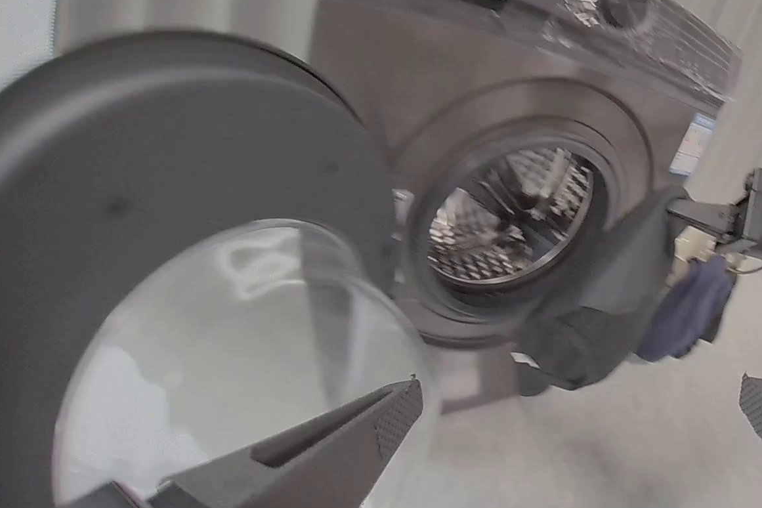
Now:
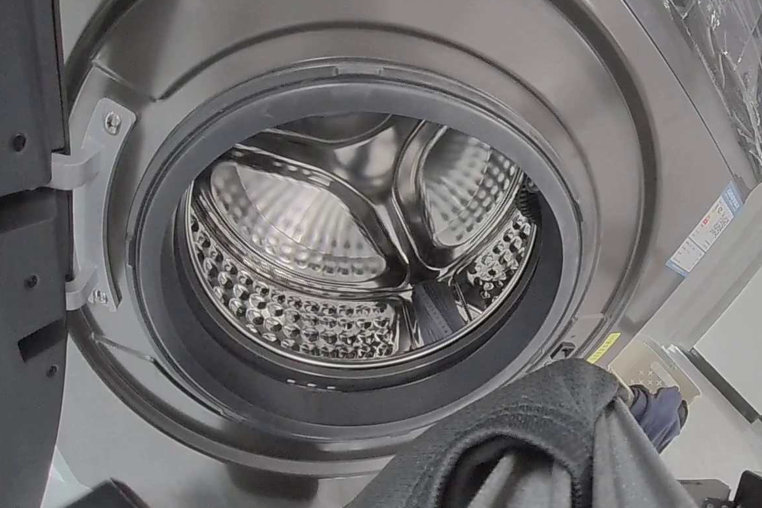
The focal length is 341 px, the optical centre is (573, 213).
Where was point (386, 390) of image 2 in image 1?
[530, 284]
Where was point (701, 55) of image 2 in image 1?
[647, 67]
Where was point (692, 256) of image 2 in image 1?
[687, 162]
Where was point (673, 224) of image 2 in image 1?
[664, 149]
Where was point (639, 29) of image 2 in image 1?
[607, 74]
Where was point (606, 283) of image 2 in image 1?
[639, 189]
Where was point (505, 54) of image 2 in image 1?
[553, 112]
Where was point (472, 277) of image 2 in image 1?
[556, 209]
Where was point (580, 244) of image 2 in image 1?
[613, 173]
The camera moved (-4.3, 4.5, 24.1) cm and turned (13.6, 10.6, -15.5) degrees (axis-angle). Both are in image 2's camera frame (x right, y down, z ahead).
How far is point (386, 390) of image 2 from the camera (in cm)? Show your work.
Same point in image 1: (530, 284)
Lens distortion: too large to triangulate
Estimated depth: about 30.1 cm
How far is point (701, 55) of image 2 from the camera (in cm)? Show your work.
Same point in image 1: (647, 67)
Lens distortion: too large to triangulate
Estimated depth: about 21.6 cm
